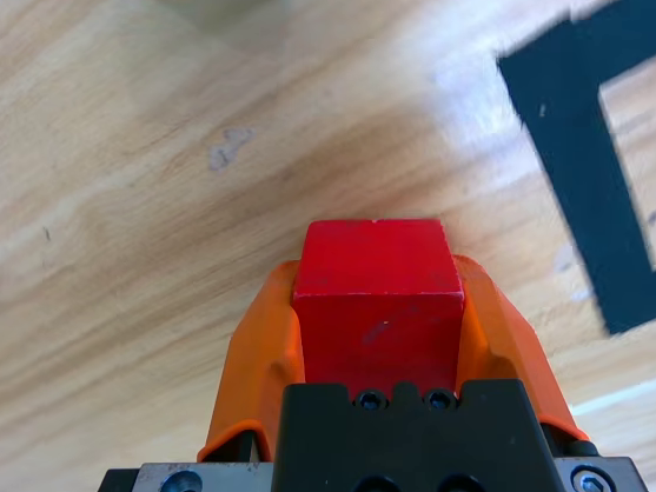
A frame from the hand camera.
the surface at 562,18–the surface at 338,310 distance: 9.1 centimetres
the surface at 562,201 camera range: 13.5 centimetres
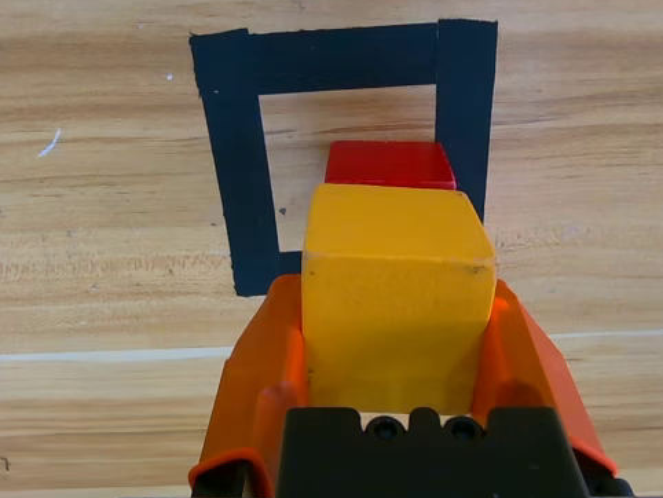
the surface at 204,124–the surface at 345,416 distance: 14.3 centimetres
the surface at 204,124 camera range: 19.7 centimetres
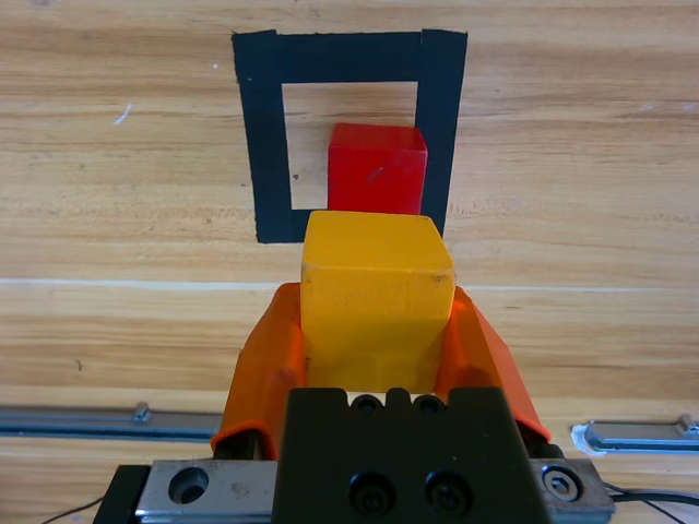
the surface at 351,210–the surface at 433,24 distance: 8.6 centimetres
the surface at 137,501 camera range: 7.4 centimetres
